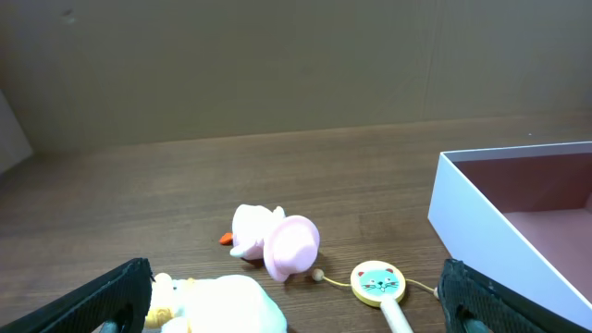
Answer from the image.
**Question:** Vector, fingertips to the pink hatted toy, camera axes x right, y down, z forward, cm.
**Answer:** [-2.1, 3.1, 18.5]

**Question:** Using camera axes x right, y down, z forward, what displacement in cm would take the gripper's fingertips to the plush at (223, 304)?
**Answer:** [-5.1, 6.3, 11.5]

